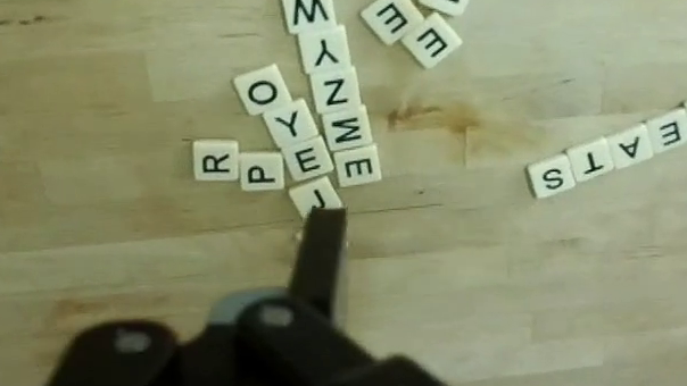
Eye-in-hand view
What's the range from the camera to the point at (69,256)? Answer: 15.1 in
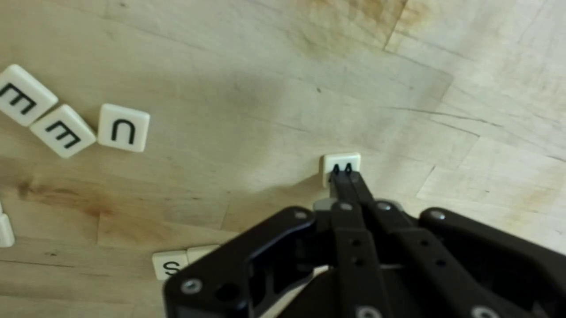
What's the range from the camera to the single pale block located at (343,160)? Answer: 6.7 in
